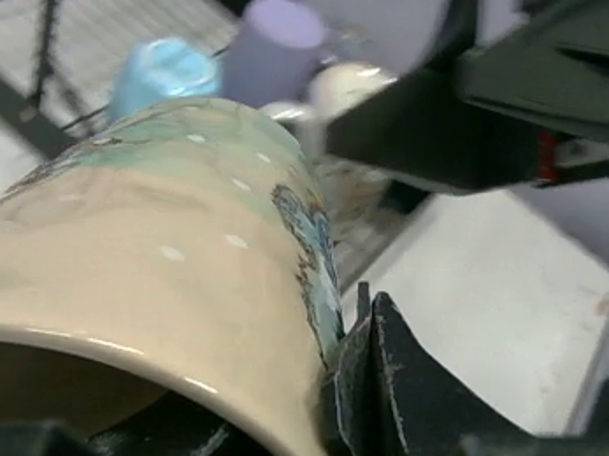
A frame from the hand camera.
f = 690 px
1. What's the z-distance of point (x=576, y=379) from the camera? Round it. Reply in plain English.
60 cm or so.
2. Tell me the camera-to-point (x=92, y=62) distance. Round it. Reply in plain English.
Point (x=92, y=62) sits about 63 cm away.
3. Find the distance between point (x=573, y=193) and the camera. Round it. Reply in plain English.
Roughly 76 cm from the viewpoint.
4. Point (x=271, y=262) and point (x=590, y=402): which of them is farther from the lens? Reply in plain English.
That would be point (x=590, y=402).
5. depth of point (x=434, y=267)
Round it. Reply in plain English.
63 cm.
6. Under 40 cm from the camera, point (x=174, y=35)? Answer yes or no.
No.
